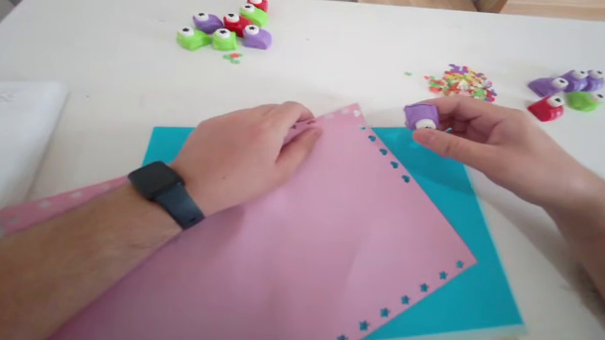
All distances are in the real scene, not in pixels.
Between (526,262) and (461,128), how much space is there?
0.156 m

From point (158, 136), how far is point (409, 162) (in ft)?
0.785

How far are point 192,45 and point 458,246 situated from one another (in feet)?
1.223

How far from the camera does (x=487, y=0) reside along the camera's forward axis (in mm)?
735

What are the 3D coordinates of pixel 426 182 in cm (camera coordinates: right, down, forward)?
(11.6, 1.5, 29.8)

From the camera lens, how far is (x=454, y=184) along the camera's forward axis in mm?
301

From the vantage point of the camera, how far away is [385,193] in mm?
291

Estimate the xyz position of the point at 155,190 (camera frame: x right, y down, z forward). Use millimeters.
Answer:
(-95, 15, 226)

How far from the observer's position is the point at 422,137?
23.9 centimetres

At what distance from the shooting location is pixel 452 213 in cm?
29.5

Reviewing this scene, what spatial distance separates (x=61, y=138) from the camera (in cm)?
29.7

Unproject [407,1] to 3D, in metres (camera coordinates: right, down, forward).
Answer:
(0.315, -0.659, 0.770)

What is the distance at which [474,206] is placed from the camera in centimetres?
29.9

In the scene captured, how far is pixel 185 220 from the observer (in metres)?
0.236

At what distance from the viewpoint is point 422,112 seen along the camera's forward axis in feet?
0.791

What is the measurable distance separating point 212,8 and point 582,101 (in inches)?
19.38

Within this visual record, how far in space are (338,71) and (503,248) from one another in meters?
0.277
